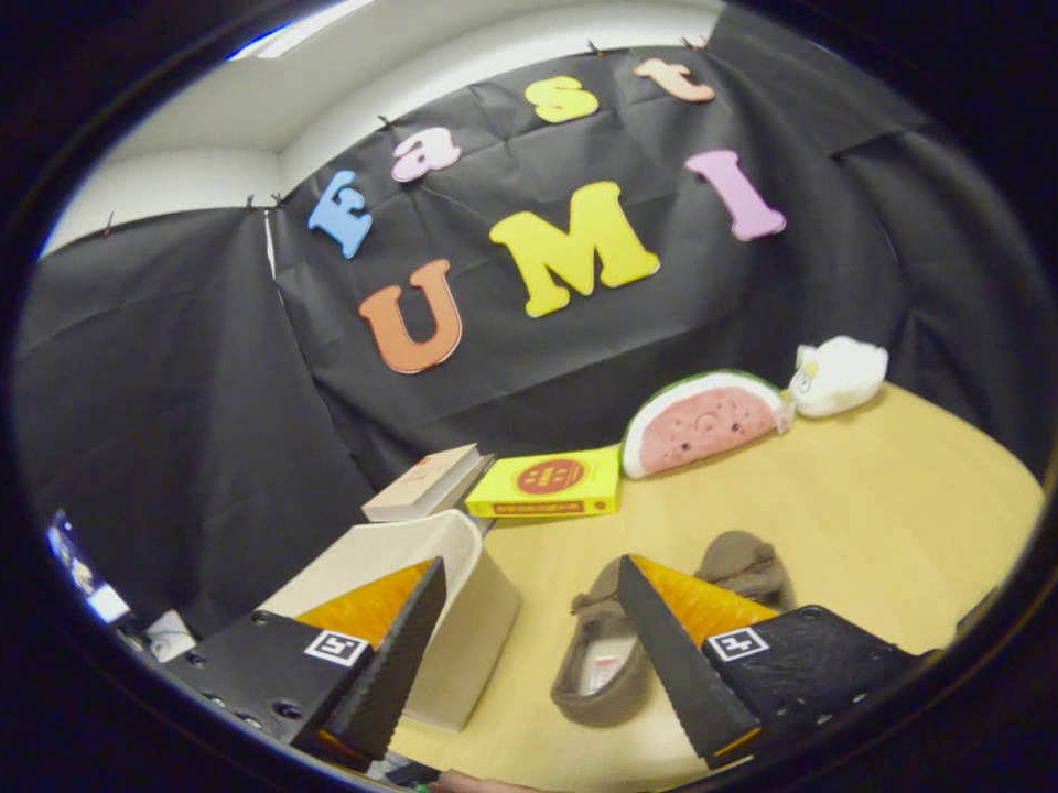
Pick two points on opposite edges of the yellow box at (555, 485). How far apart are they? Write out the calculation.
Real size ≈ 26.4 cm
Edge pixels: (468, 496), (620, 477)
Apparent size = sqrt((620 - 468)^2 + (496 - 477)^2) = 153 px
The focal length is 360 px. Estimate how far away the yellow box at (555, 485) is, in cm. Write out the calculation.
Depth = focal length * real size / apparent size = 360 * 26.4 / 153 = 62.1 cm
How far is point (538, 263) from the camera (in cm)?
83.9
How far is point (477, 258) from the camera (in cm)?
87.0
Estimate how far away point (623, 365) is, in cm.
85.7
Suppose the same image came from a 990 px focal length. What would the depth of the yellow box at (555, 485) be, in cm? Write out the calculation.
Depth = focal length * real size / apparent size = 990 * 26.4 / 153 = 170.8 cm
